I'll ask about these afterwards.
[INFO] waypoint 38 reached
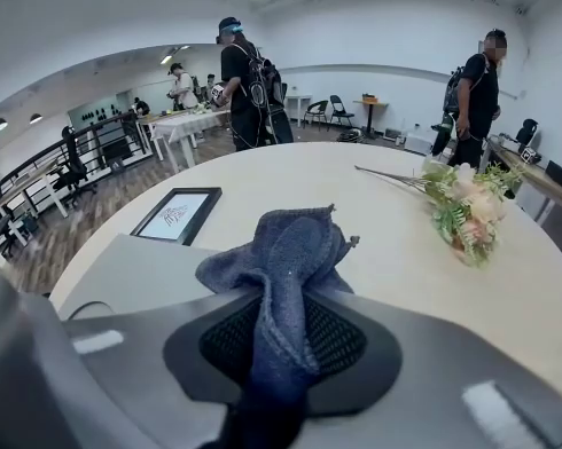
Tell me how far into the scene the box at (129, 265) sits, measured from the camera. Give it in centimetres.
15.0

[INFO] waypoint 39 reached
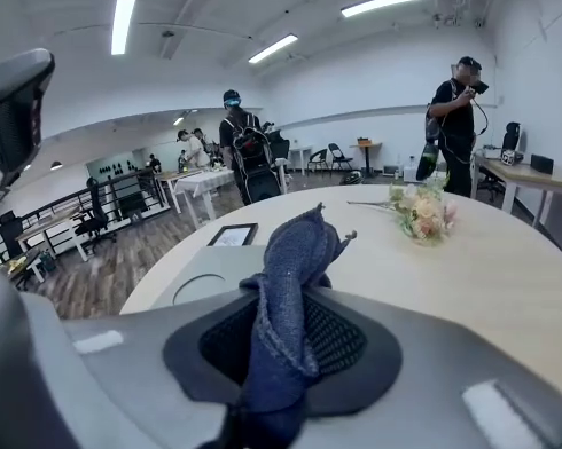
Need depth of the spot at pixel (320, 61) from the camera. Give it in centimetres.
303.5

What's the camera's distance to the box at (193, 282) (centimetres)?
26.6

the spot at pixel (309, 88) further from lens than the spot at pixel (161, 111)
yes

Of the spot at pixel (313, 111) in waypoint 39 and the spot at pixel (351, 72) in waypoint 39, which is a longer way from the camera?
spot at pixel (313, 111) in waypoint 39

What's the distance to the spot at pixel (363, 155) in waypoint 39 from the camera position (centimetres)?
380.8

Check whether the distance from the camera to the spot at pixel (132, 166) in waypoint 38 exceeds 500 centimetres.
no

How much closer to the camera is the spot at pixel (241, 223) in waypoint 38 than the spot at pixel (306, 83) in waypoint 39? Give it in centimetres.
331.5

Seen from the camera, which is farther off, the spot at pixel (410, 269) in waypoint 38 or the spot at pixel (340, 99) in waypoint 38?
spot at pixel (340, 99) in waypoint 38

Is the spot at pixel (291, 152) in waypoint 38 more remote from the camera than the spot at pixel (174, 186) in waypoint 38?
yes

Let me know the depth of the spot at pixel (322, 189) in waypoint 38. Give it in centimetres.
33.1

